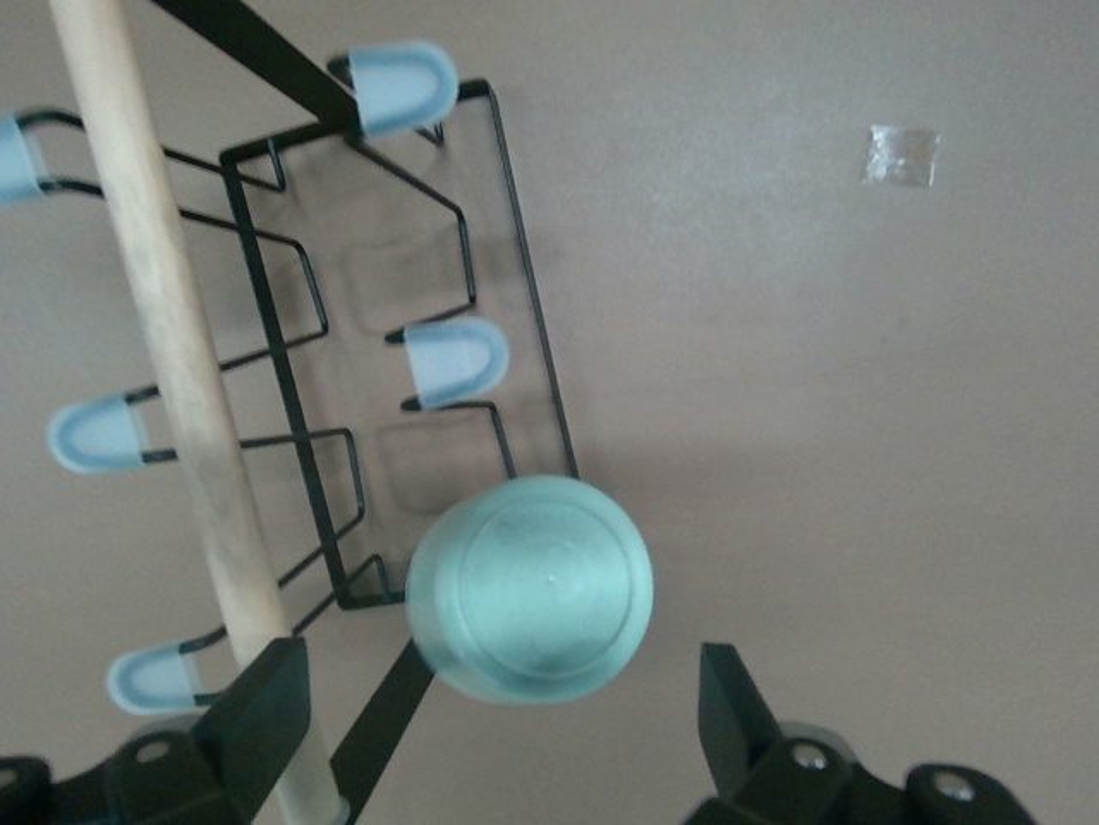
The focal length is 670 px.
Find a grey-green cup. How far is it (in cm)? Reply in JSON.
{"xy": [528, 590], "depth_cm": 20.4}
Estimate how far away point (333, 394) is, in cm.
32.6
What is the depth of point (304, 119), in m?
0.308
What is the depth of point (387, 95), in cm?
15.9
